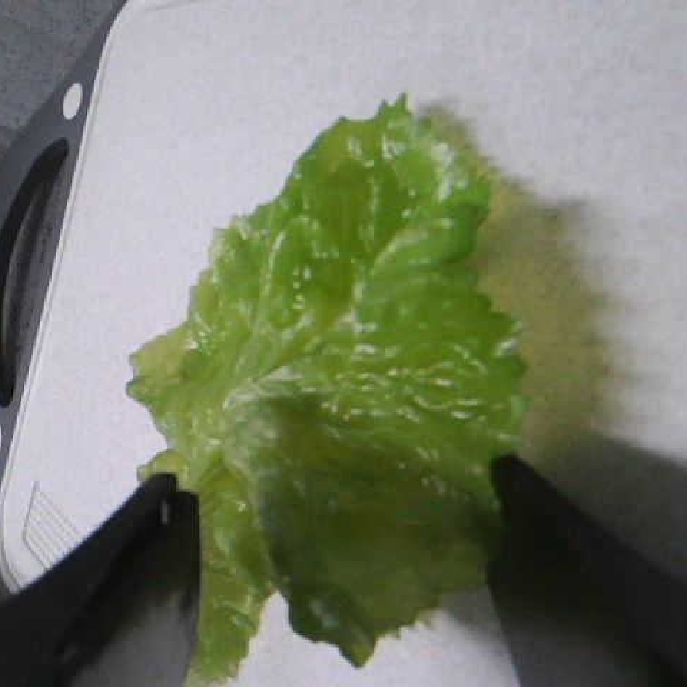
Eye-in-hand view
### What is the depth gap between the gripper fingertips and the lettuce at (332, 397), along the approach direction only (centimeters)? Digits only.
1.9

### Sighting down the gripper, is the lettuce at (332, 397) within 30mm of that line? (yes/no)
Yes

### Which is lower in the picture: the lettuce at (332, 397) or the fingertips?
The fingertips

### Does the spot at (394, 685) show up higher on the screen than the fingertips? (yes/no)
No

